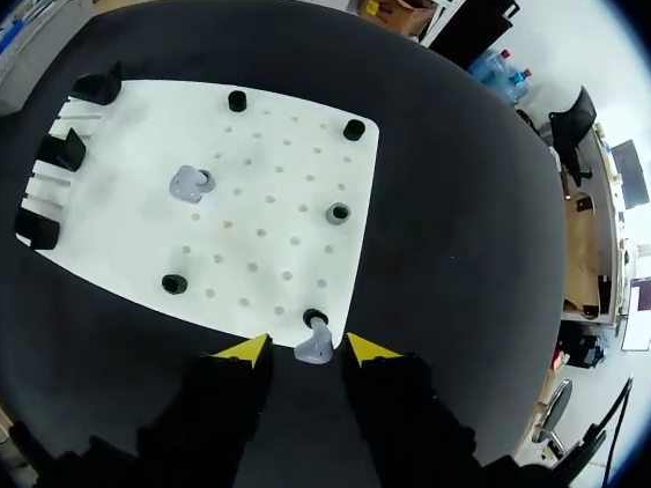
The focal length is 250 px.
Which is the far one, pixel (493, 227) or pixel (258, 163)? Pixel (493, 227)
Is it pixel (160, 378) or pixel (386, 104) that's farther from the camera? Pixel (386, 104)
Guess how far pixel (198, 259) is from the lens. Approx. 123mm
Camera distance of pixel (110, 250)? Approx. 108mm
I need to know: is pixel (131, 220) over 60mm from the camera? Yes
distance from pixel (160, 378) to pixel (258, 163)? Approx. 151mm
